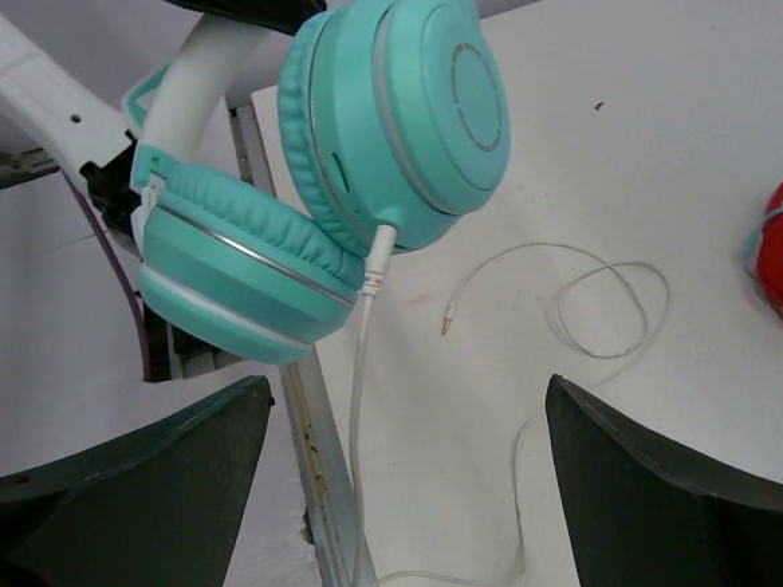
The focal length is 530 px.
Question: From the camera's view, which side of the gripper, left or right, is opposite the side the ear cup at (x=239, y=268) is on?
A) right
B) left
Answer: A

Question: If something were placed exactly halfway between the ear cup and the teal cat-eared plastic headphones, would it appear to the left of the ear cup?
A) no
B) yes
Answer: A

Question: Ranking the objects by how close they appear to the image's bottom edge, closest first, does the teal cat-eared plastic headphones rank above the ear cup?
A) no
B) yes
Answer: A

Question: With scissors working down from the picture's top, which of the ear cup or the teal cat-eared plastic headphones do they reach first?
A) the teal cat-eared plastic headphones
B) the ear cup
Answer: A

